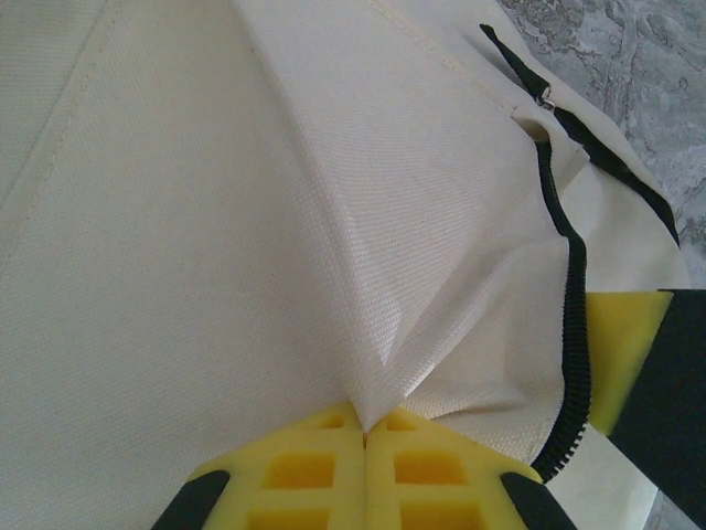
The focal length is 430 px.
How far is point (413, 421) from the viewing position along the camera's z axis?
0.263ft

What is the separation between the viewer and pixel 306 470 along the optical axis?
2.83 inches

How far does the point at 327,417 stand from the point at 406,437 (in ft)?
0.054

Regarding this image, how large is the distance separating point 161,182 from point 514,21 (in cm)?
24.9

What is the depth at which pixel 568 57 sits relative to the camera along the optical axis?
297 mm

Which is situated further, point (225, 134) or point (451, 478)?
point (225, 134)

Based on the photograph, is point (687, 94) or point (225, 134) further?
point (687, 94)

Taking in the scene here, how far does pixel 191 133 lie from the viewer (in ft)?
0.439

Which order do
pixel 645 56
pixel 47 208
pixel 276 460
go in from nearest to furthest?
pixel 276 460, pixel 47 208, pixel 645 56

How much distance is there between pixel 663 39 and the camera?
0.353 m

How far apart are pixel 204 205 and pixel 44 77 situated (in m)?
0.056

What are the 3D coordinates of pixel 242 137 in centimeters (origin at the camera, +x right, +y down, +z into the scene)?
(-3.7, -4.0, 13.6)

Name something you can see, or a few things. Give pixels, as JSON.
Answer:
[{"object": "dark zipper", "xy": [574, 331]}]

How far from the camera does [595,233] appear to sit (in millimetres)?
252

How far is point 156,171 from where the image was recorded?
0.130 metres

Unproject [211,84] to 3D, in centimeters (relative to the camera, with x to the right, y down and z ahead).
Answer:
(-4.6, -5.7, 13.5)

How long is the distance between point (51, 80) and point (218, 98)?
4.6 cm

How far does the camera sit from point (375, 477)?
0.062m
